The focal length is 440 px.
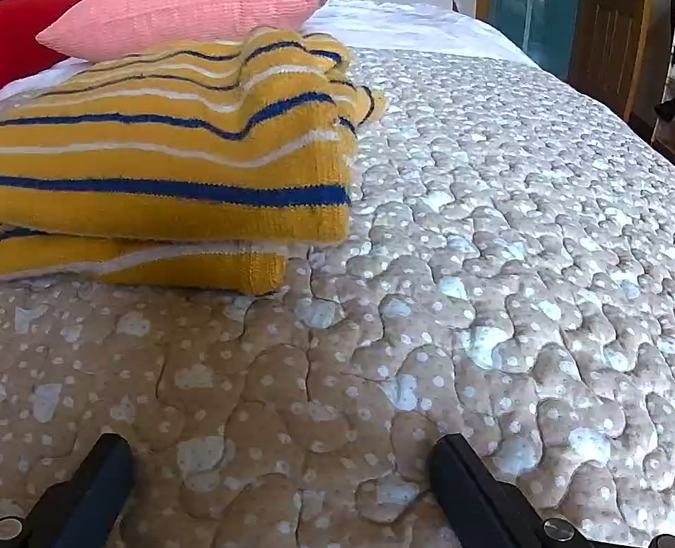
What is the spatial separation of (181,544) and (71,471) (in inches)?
1.57

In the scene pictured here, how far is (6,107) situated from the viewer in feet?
1.437

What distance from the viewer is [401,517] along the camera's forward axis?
0.310 feet

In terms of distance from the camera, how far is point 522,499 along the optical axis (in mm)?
80

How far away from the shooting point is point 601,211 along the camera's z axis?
0.706 feet

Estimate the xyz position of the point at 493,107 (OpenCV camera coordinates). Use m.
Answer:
(0.136, -0.143, 0.339)

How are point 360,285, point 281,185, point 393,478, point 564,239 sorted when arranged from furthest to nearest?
point 564,239 > point 360,285 > point 281,185 > point 393,478

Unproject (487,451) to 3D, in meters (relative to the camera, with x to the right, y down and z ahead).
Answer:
(0.043, 0.047, 0.108)

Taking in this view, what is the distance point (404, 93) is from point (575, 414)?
1.037 feet

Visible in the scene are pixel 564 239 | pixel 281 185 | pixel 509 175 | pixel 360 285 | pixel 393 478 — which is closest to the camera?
pixel 393 478

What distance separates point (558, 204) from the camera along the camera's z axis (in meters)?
0.215

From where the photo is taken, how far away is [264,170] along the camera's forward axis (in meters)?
0.129

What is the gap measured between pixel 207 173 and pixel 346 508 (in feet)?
0.347

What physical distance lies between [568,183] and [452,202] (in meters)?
0.091

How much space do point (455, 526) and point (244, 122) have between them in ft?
0.477

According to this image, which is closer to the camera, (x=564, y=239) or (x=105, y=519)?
(x=105, y=519)

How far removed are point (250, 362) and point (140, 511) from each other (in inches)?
2.22

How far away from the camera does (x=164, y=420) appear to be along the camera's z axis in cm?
11.2

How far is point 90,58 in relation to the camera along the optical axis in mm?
521

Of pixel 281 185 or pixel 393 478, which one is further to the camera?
pixel 281 185

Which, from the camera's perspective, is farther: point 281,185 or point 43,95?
point 43,95

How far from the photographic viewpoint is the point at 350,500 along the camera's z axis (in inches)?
3.84

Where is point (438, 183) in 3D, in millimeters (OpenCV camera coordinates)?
(53, -48, 223)
